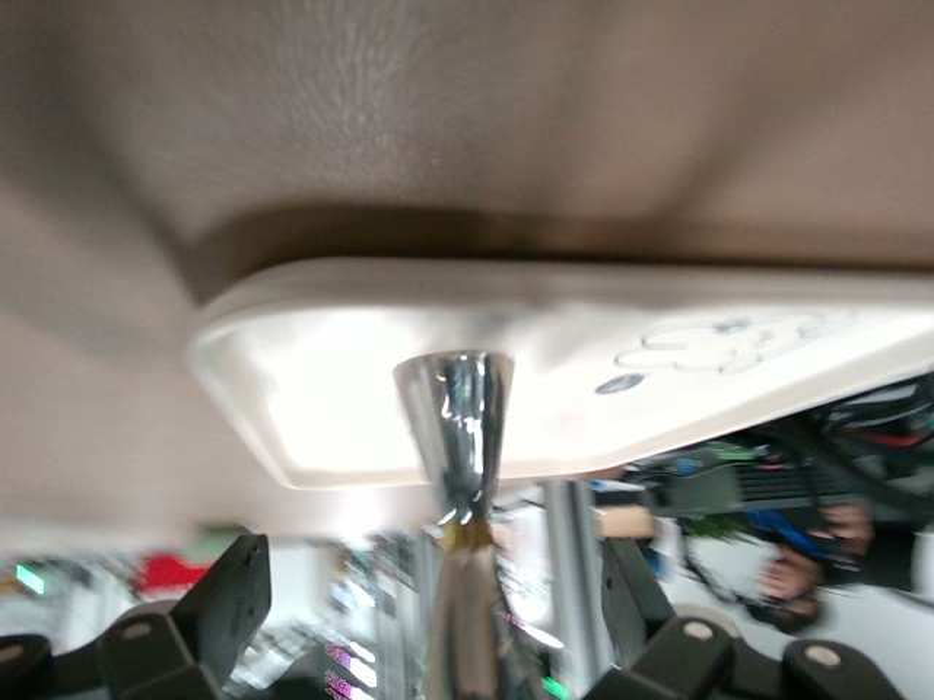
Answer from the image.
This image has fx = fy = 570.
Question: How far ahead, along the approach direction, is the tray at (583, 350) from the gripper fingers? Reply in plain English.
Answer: Roughly 1.7 centimetres ahead of the tips.

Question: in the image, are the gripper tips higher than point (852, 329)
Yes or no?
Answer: No.

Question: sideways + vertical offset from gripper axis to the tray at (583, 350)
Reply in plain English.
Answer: Go 4.5 centimetres to the right and 6.3 centimetres up.

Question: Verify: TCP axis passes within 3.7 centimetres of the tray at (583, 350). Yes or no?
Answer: no

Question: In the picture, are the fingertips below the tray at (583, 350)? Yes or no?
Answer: Yes.

